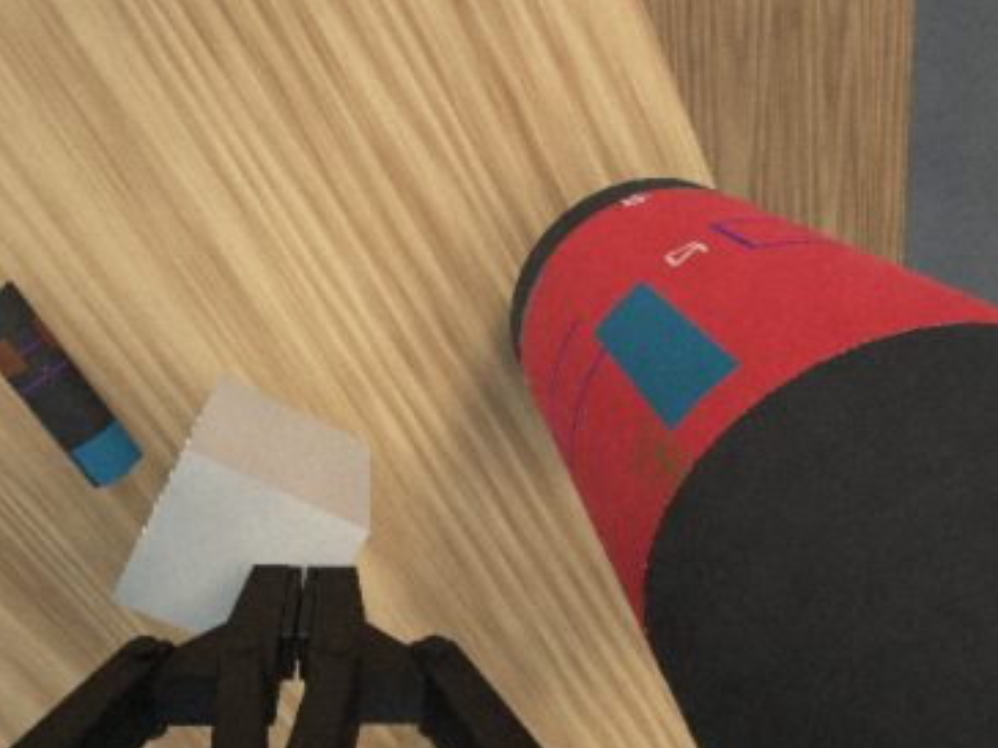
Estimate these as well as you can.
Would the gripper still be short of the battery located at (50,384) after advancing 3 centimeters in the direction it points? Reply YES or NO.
YES
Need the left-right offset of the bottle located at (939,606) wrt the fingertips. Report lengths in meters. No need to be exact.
0.06 meters right
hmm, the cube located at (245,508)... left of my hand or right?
left
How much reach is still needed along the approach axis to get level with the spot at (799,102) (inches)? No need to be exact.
2 inches
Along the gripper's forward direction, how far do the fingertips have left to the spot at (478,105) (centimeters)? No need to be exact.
6 centimeters
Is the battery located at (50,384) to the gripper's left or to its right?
left
